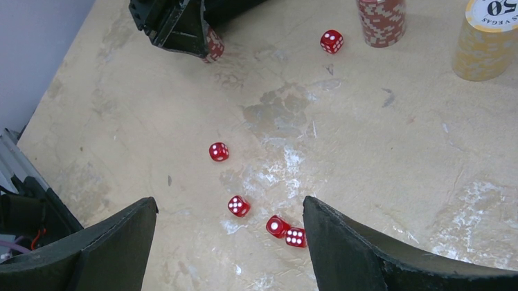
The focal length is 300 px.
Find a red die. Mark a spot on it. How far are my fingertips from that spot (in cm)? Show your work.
Where the fingertips would meet: pixel (226, 220), depth ≈ 14.8 cm
Red die: pixel (331, 40), depth ≈ 31.6 cm
Ahead = object depth - fingertip depth = 31.6 - 14.8 = 16.8 cm
Right of the fingertips ≈ 10.9 cm
Down from the fingertips ≈ -16.0 cm
Total distance = √(ahead² + right² + down²) = √(16.8² + 10.9² + (-16.0)²) = 25.6 cm
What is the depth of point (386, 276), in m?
0.072
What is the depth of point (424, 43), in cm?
28.5
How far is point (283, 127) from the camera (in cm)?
33.6
